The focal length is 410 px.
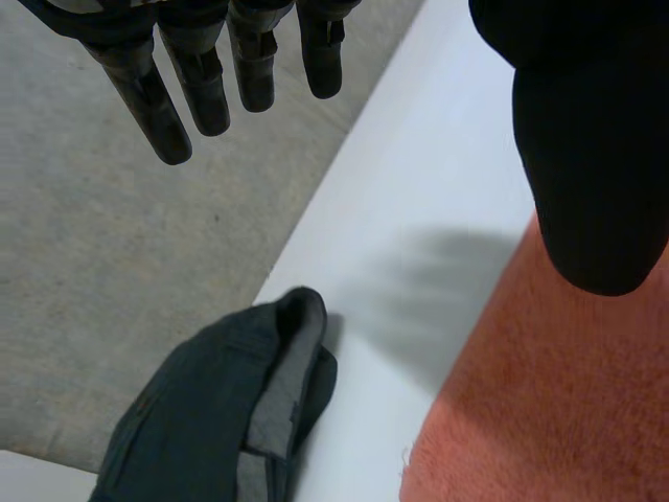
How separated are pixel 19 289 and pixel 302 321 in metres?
0.390

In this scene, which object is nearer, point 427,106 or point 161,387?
point 161,387

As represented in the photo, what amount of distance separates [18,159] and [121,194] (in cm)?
10.9

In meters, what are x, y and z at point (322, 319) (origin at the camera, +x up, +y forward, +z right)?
(-0.046, 0.289, -0.009)

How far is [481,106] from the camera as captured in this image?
0.990 ft

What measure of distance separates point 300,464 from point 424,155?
250 millimetres

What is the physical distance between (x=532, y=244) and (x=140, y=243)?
1.530 ft

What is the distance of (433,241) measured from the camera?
10.56 inches

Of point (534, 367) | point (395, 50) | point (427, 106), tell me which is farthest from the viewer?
point (395, 50)

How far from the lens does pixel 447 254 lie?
0.248 m

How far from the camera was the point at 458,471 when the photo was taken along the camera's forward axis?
164mm

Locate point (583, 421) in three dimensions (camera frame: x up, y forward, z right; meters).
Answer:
(-0.056, 0.136, 0.083)

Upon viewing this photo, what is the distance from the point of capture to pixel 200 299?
1.802ft

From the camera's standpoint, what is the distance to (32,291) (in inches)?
18.85

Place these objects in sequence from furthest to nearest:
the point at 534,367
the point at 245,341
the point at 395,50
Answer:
the point at 395,50 → the point at 245,341 → the point at 534,367

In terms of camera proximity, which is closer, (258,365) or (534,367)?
(534,367)

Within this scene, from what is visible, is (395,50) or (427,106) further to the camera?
(395,50)

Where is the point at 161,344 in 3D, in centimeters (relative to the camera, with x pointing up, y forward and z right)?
(-11.9, 53.8, -22.9)

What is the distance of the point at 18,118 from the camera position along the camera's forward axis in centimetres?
45.4

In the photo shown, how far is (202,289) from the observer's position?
0.549m

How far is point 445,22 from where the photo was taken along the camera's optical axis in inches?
18.42

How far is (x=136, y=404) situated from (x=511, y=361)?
11.95 inches

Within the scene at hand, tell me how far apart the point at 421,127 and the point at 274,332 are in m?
0.228
